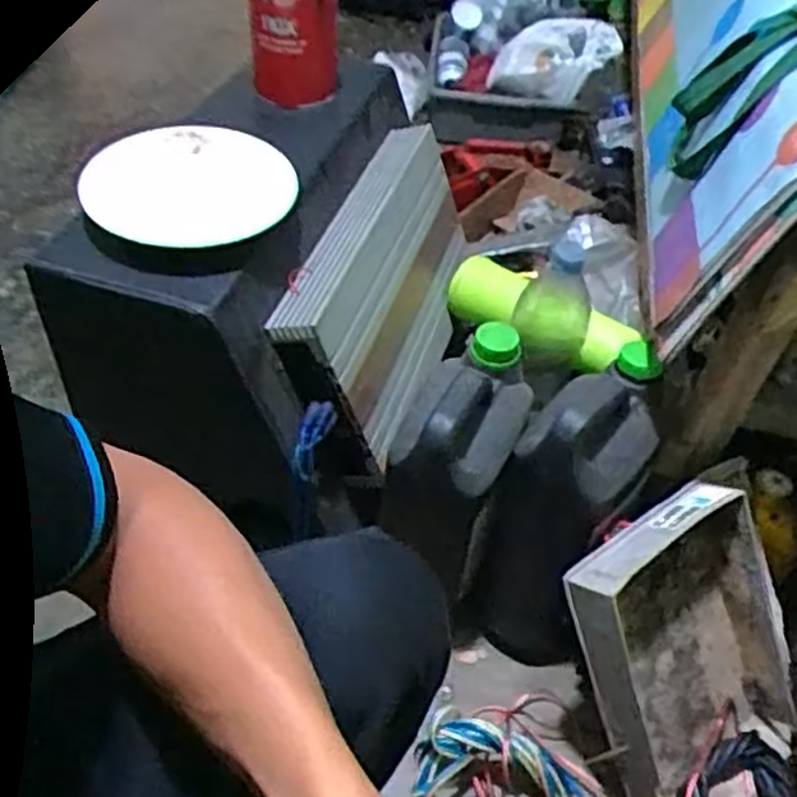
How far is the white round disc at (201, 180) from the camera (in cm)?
79.8
